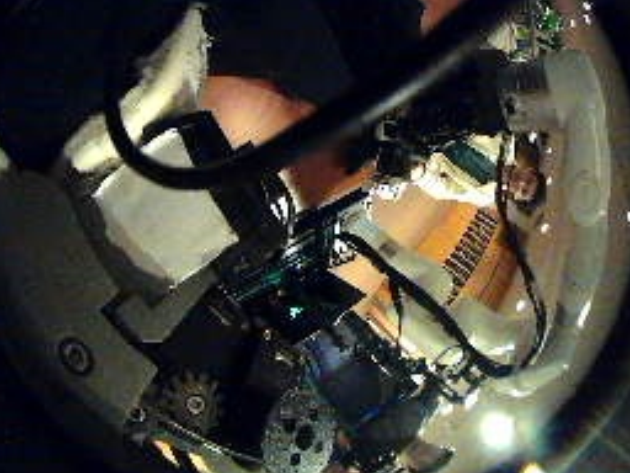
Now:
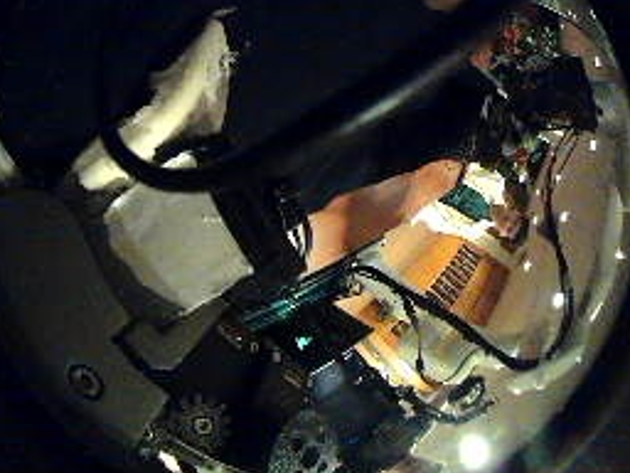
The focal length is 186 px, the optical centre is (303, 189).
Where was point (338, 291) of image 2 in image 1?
[326, 258]
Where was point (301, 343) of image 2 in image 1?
[293, 313]
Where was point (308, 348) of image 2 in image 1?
[299, 318]
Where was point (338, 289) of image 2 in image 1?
[325, 255]
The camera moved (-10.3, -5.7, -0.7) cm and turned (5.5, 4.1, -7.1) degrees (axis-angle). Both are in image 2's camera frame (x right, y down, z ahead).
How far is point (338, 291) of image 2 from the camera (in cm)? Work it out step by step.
Match in image 1: (326, 258)
Lens distortion: too large to triangulate
Depth ~ 53.4 cm
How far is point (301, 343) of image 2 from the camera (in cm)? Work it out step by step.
Match in image 1: (293, 313)
Lens distortion: too large to triangulate
Depth ~ 44.7 cm
